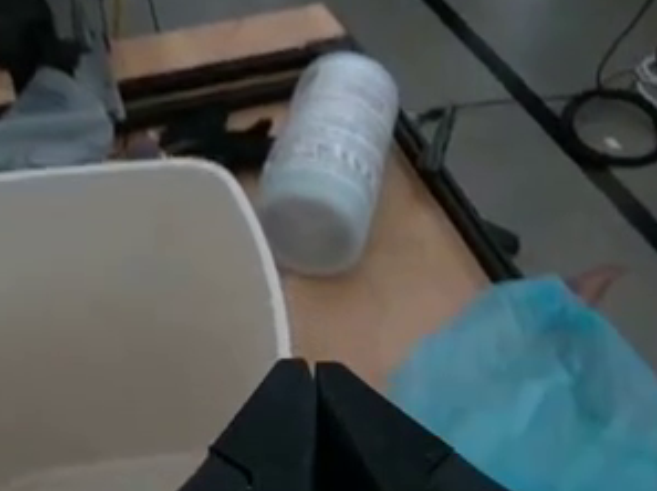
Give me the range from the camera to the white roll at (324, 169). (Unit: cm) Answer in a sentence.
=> The estimated depth of the white roll at (324, 169) from the camera is 61.2 centimetres.
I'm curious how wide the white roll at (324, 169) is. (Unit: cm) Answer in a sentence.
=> The width of the white roll at (324, 169) is 10.1 centimetres.
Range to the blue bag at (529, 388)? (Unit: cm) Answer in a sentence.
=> From where the picture was taken, the blue bag at (529, 388) is about 43.1 centimetres away.
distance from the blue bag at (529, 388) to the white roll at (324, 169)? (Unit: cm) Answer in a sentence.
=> Between the blue bag at (529, 388) and the white roll at (324, 169), the distance is 26.0 centimetres.
